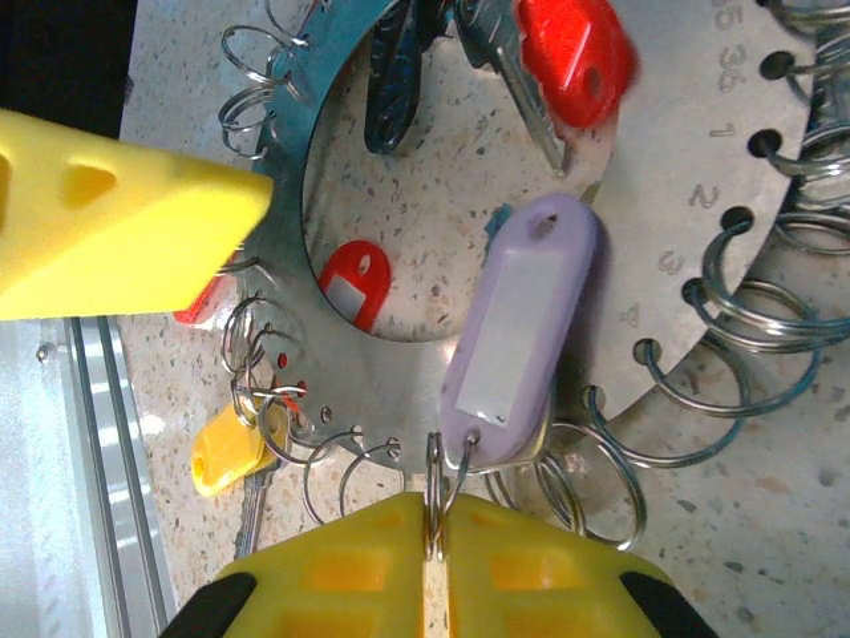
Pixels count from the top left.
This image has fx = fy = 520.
Question: If a torch held at the camera lights two identical objects, which ends up lit more strongly, the silver key seen at (258,481) or the pale purple key seen at (511,338)?
Answer: The pale purple key

Question: Approaching the silver key seen at (258,481) to sweep it apart from the pale purple key seen at (511,338): come at it from the right or left, in camera terms?
Answer: Right

Question: Leaving out the nearer of the pale purple key seen at (511,338) and the silver key seen at (258,481) to the camera, is the pale purple key seen at (511,338) the one left?
Answer: No

Question: In a list sorted by increasing x-coordinate, would an object exactly at the image centre come before or after the silver key seen at (258,481)?
Answer: After

